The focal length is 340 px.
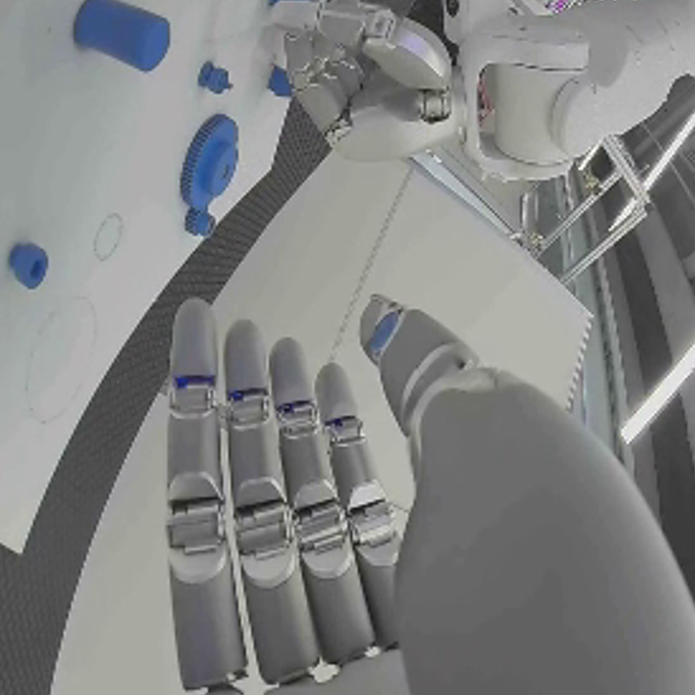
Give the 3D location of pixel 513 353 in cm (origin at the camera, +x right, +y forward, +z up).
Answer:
(61.2, 118.0, -0.4)

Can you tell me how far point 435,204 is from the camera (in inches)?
50.53

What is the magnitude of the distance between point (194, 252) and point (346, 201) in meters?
1.066

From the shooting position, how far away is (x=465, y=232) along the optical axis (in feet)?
3.998

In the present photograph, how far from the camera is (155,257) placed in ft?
0.893

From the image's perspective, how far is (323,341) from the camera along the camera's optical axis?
1.357m

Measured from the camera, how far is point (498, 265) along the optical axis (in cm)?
116.8

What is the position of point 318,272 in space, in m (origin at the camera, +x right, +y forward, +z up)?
(-0.115, 1.338, 0.229)

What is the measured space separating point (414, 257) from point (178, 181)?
44.49 inches

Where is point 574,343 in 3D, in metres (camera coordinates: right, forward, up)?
(0.898, 1.181, 0.048)

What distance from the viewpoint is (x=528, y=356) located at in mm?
1179

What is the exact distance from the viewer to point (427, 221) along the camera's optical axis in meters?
1.294

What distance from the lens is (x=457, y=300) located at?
3.988 feet

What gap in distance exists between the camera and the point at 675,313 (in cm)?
166.9

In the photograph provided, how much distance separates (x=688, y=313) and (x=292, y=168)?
253.9cm

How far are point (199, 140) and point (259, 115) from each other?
10.3 centimetres
